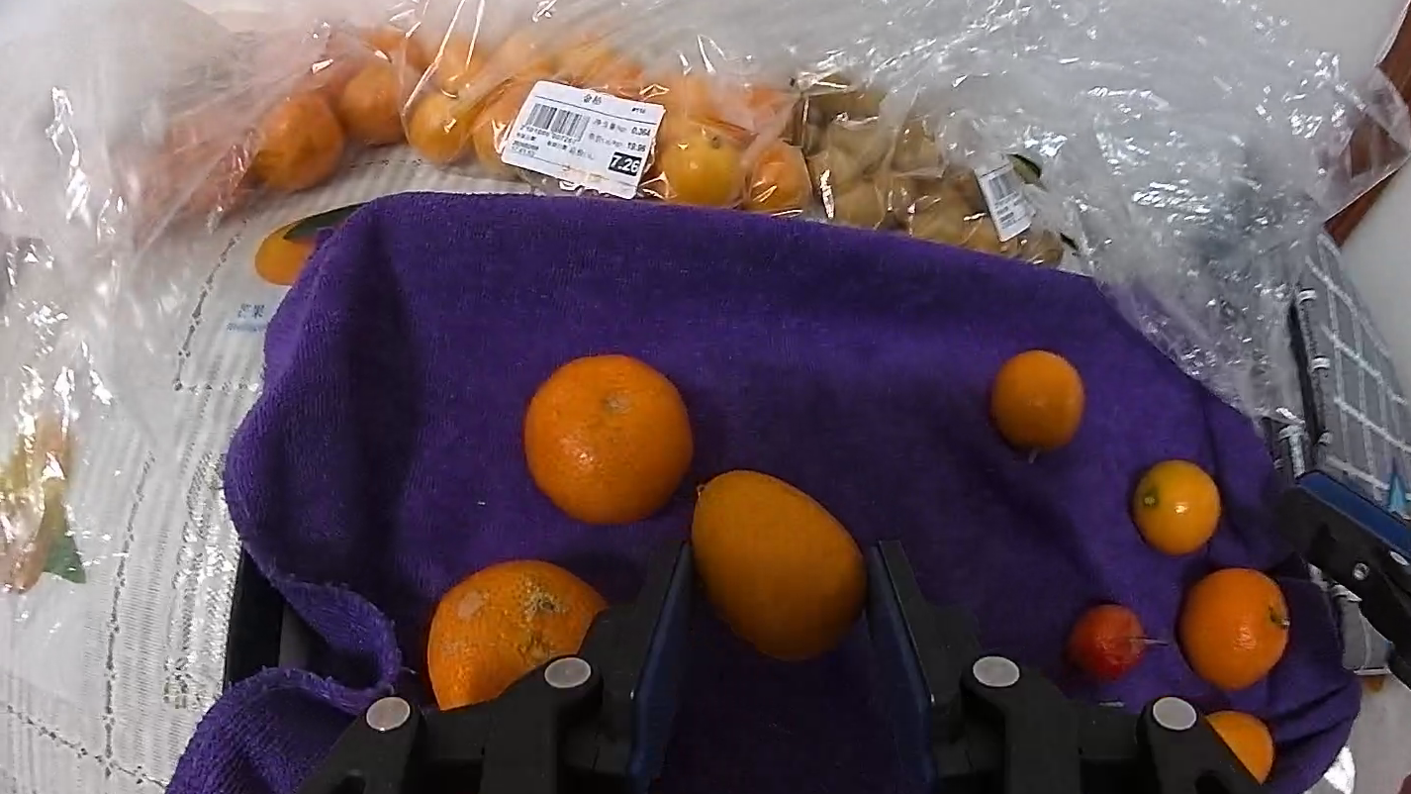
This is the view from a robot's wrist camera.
The oval fruit near (780,570) is roughly 3.9 cm across.
Of the small red fruit near (1110,642) and the purple towel, the one with the larger depth is the purple towel.
